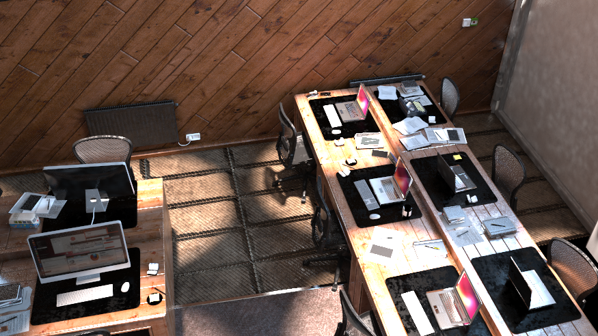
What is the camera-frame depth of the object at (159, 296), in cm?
512.9
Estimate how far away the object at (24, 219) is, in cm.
567.0
